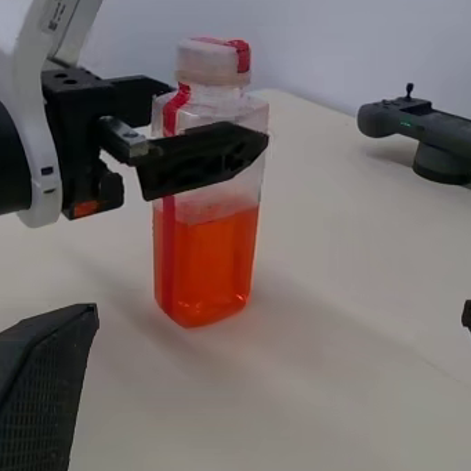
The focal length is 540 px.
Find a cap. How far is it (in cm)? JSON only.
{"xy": [209, 61], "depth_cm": 26.6}
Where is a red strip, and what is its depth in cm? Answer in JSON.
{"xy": [171, 109], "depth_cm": 26.8}
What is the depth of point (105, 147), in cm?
24.6
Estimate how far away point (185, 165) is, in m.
0.250
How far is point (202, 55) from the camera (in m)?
0.266
